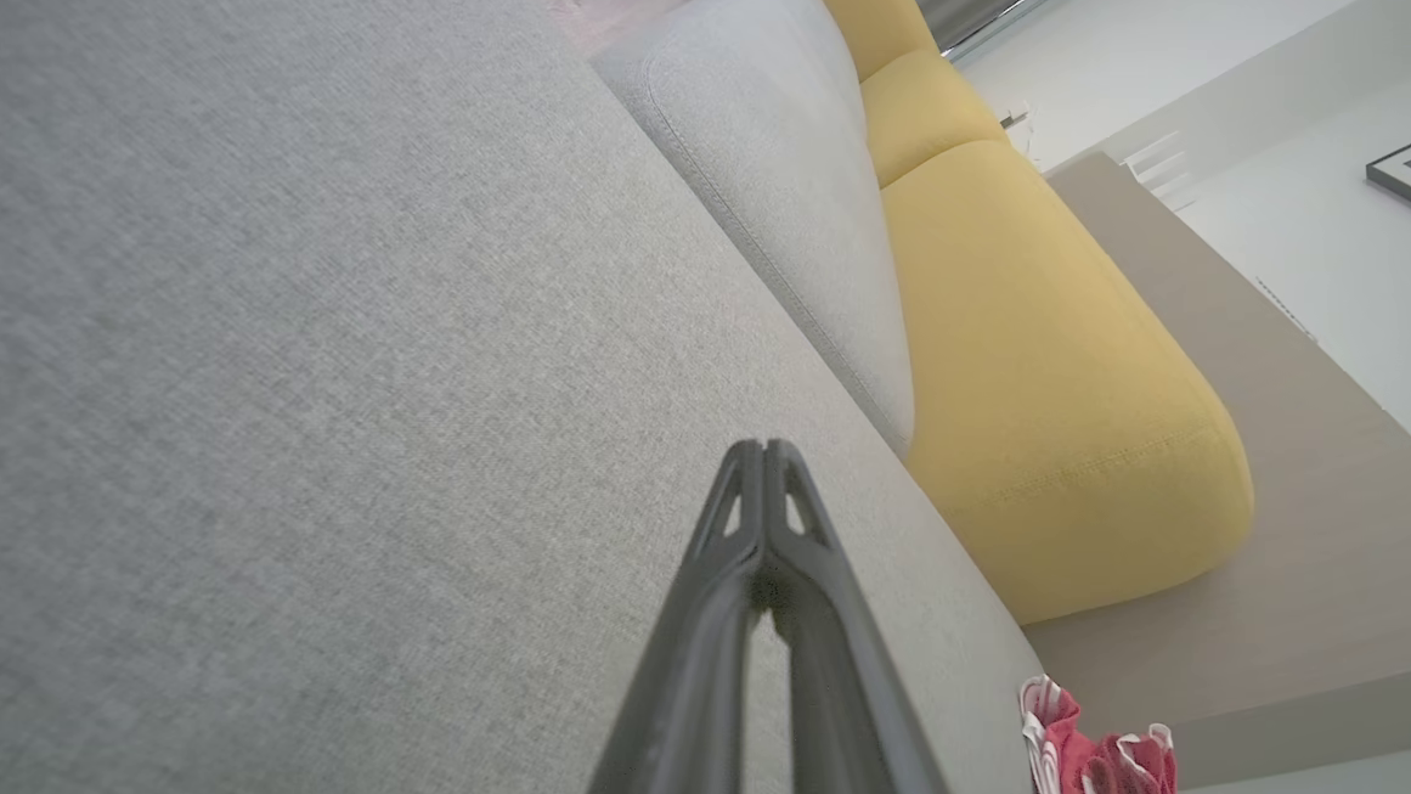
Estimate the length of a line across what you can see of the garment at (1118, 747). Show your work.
Physical size ≈ 10.1 cm
Opposite edges: (1028, 747), (1173, 747)
Size in the image = 1173 - 1028 = 145 px
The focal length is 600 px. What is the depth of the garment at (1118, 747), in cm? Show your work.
Distance = focal length * physical size / size in the image = 600 * 10.1 / 145 = 41.8 cm
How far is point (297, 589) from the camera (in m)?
0.12
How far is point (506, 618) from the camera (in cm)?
15.5
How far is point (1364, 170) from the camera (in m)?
1.42
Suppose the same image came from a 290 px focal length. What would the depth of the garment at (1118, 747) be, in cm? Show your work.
Distance = focal length * physical size / size in the image = 290 * 10.1 / 145 = 20.2 cm
